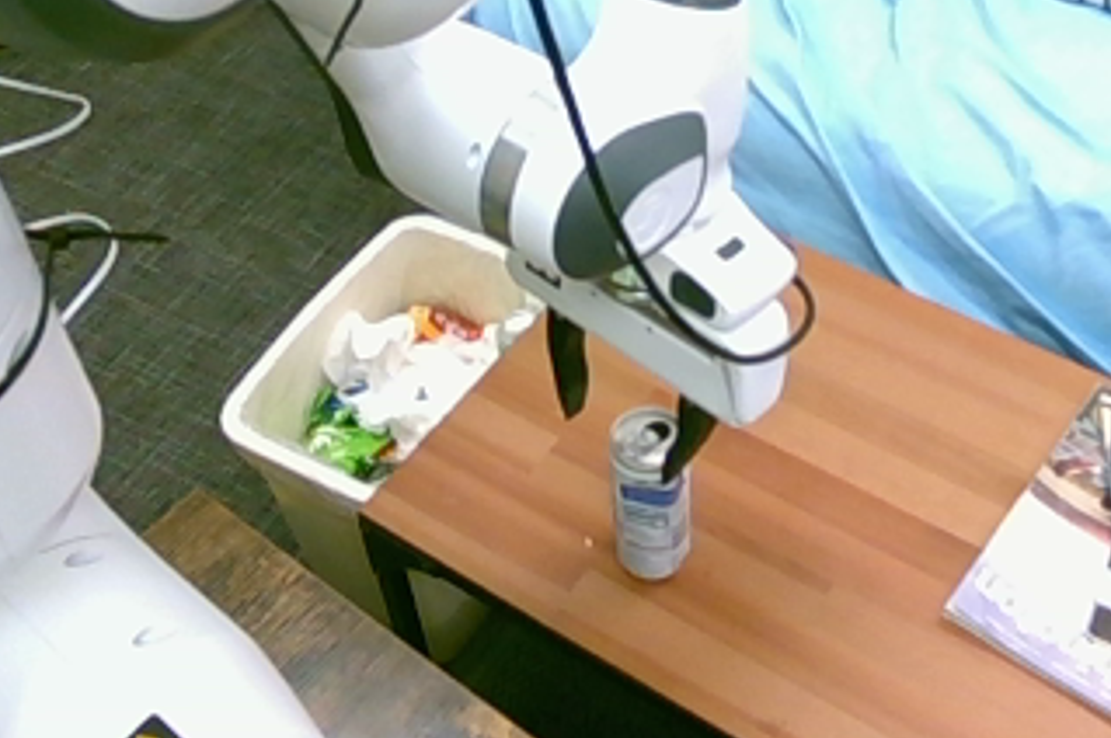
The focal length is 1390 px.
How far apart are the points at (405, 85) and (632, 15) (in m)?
0.118
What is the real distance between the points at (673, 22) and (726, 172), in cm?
11.8
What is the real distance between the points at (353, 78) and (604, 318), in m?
0.259
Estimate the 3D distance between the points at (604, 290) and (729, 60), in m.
0.191
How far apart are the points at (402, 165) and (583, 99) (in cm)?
10.6
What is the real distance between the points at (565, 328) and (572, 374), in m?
0.036
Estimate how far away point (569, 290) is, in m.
0.877
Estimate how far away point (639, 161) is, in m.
0.667
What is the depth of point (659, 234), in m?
0.708
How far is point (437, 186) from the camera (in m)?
0.706
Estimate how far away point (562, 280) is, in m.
0.878
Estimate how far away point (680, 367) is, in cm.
83.4
